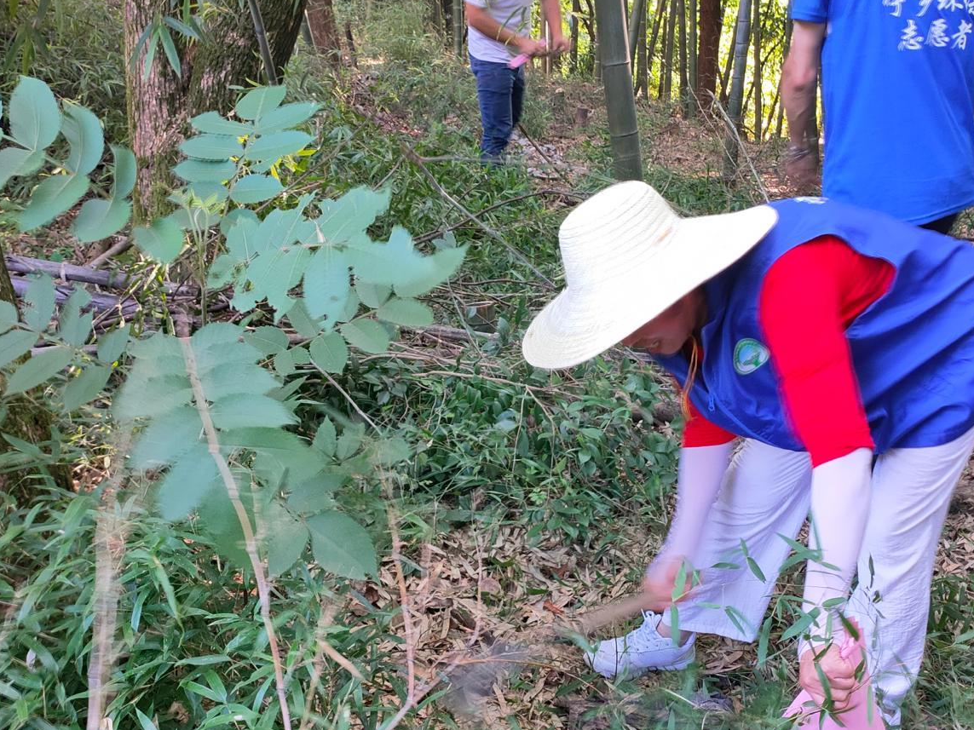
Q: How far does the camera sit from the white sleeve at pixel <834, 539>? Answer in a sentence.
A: The white sleeve at pixel <834, 539> appears at a camera distance of 151.9 centimeters.
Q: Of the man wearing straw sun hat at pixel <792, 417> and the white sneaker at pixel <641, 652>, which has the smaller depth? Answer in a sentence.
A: Between the white sneaker at pixel <641, 652> and the man wearing straw sun hat at pixel <792, 417>, the nearer to the camera turns out to be the man wearing straw sun hat.
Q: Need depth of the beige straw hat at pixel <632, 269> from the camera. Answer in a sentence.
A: The beige straw hat at pixel <632, 269> sits 156.2 centimeters from the camera.
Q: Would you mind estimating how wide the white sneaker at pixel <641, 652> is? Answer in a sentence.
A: To fit around the white sneaker at pixel <641, 652>, the fingers should spread 10.4 centimeters.
